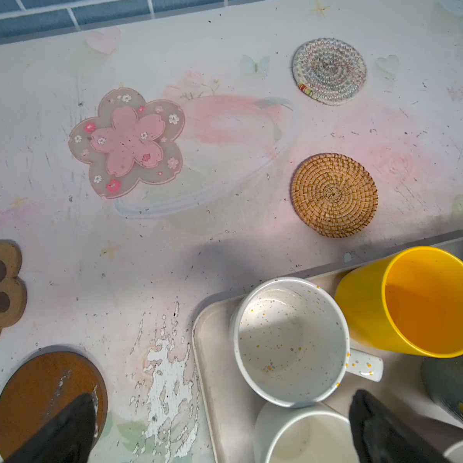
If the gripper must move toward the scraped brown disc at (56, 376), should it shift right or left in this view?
left
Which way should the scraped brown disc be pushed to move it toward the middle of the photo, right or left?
right
